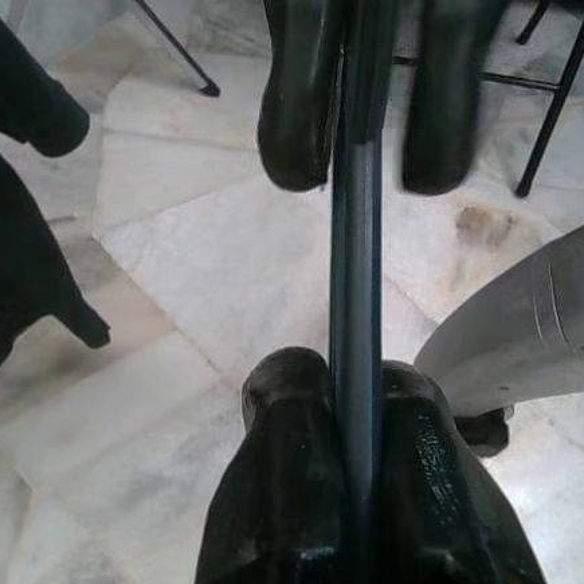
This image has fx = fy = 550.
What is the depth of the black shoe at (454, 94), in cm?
9.2
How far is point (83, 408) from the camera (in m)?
0.845
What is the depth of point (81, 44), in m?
1.129
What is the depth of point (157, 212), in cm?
96.4
